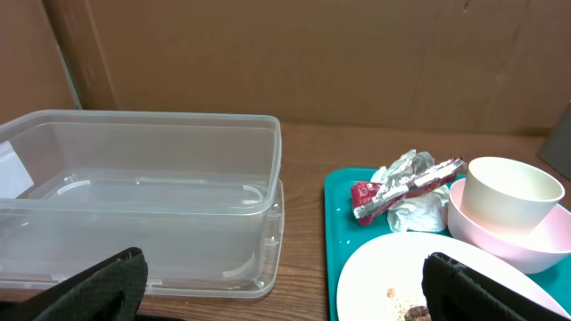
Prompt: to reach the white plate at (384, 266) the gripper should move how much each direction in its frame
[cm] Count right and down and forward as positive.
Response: (+9.6, +14.5, +13.9)

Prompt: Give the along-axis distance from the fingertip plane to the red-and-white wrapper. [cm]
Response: 20.8

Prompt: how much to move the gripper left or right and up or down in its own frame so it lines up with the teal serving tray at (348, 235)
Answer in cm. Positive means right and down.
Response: (+7.0, +15.0)

